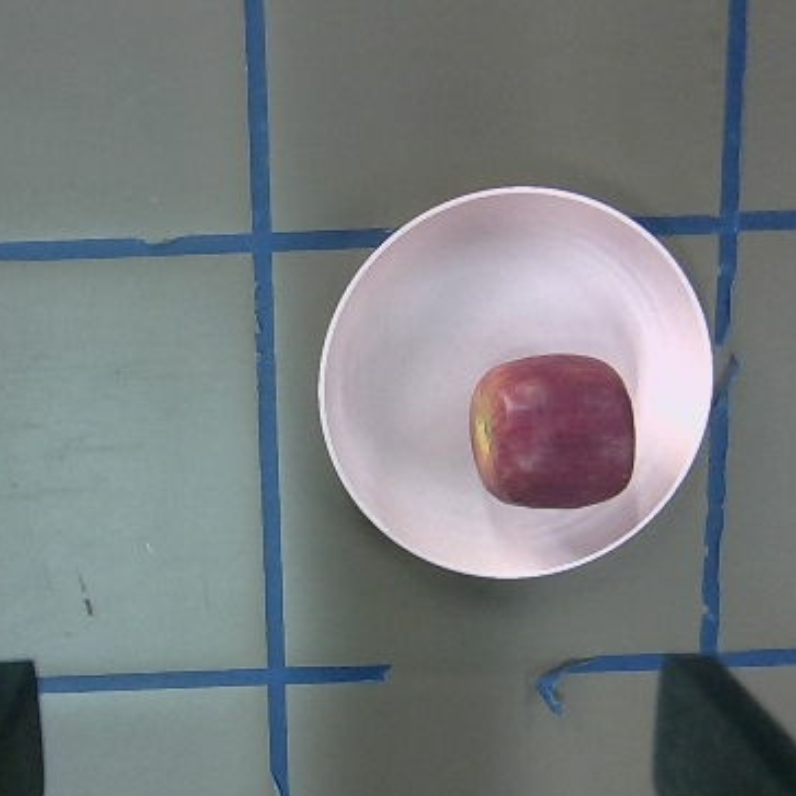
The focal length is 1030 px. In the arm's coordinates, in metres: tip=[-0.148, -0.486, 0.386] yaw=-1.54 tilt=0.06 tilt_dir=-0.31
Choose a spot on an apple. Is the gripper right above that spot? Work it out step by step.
Apple: at (549, 415)
Going straight down, the gripper lands at: (298, 397)
Offset right in the picture ≈ 0.111 m
Offset up in the picture ≈ -0.001 m
Picture right, in the arm's axes = (cos(yaw), sin(yaw)) = (cos(-1.54), sin(-1.54)) = (0.031, -1.000)
Picture up, in the arm's axes = (-sin(yaw), cos(yaw)) = (1.000, 0.031)
Move = offset right * picture right + offset up * picture up = 0.111 * (0.031, -1.000) + (-0.001) * (1.000, 0.031) = (0.002, -0.111) m
Goal = tip + move = (-0.148, -0.486) + (0.002, -0.111) = (-0.146, -0.597) m
Length of the move = sqrt(0.002^2 + (-0.111)^2) = 0.111 m
Lined up (within 0.02 m)? 0.111 >= 0.02, so no
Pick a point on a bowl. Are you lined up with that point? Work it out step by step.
Bowl: at (514, 273)
Going straight down, the gripper lands at: (298, 397)
Offset right in the picture ≈ 0.110 m
Offset up in the picture ≈ 0.062 m
Picture right, in the arm's axes = (cos(yaw), sin(yaw)) = (cos(-1.54), sin(-1.54)) = (0.031, -1.000)
Picture up, in the arm's axes = (-sin(yaw), cos(yaw)) = (1.000, 0.031)
Move = offset right * picture right + offset up * picture up = 0.110 * (0.031, -1.000) + 0.062 * (1.000, 0.031) = (0.065, -0.108) m
Goal = tip + move = (-0.148, -0.486) + (0.065, -0.108) = (-0.083, -0.594) m
Length of the move = sqrt(0.065^2 + (-0.108)^2) = 0.126 m
Lined up (within 0.02 m)? 0.126 >= 0.02, so no
